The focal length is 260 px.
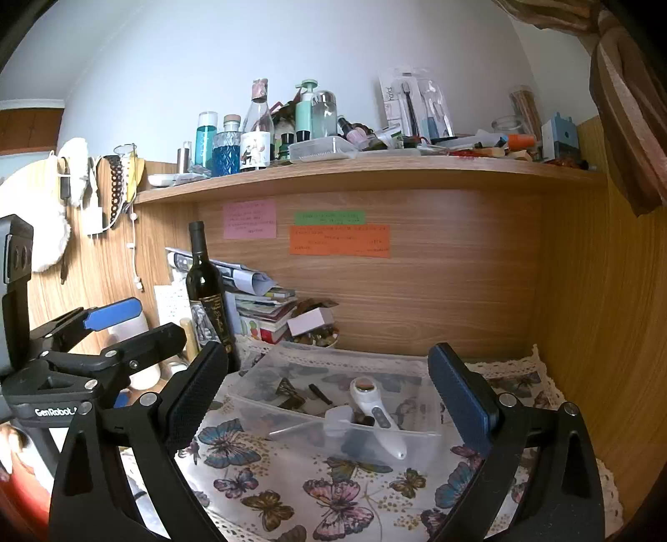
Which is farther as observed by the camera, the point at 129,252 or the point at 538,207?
the point at 129,252

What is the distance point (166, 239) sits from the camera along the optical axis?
0.492m

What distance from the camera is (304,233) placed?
1.697 feet

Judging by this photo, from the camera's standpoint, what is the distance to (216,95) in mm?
502

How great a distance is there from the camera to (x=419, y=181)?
13.28 inches

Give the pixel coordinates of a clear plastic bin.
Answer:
(425, 400)

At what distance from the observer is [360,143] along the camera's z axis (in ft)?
0.881

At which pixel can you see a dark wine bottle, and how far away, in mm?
(206, 292), 401 mm

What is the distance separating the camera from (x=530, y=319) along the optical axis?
401 millimetres

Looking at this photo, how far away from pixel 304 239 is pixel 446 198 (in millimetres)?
291

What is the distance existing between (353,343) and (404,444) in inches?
12.64

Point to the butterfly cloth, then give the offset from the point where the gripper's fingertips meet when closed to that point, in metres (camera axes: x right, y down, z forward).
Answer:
[334,492], offset (0.006, 0.198, 0.077)

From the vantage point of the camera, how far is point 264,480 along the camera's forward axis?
0.723ft

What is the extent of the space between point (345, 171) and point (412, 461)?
1.116ft

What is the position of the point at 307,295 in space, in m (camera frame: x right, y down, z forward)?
(-0.043, 0.041, 0.549)

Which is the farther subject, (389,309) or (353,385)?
(389,309)

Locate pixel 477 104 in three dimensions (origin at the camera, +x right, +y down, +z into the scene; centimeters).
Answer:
(29.5, -33.9, 35.7)

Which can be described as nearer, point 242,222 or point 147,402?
point 147,402

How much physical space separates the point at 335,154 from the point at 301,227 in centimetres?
28.4

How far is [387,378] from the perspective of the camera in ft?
1.364
